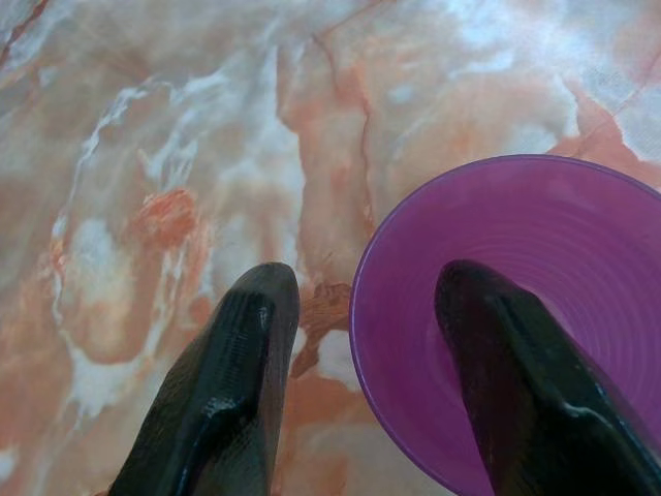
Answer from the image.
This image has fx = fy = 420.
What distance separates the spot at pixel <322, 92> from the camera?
~23.8 cm
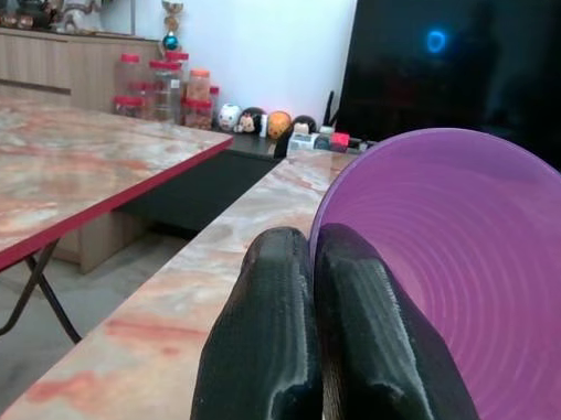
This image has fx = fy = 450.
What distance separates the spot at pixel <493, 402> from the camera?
~11.6 cm
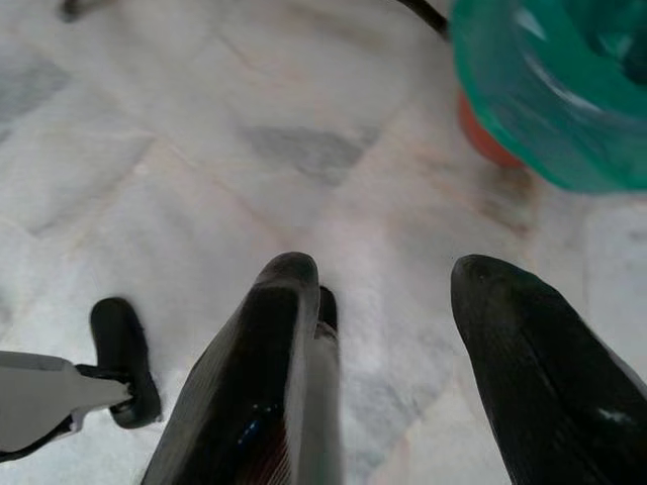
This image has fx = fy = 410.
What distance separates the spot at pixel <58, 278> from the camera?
~64.1 cm
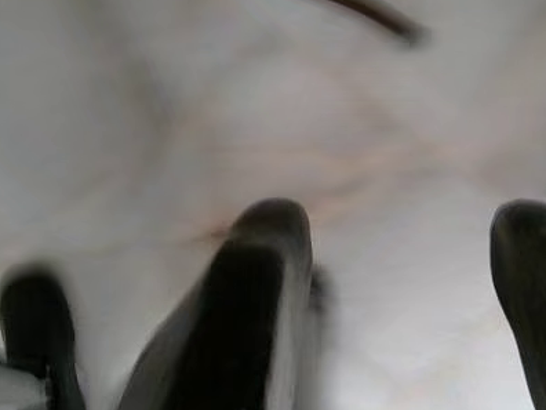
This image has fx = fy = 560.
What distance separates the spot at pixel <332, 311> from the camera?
~62.1 cm
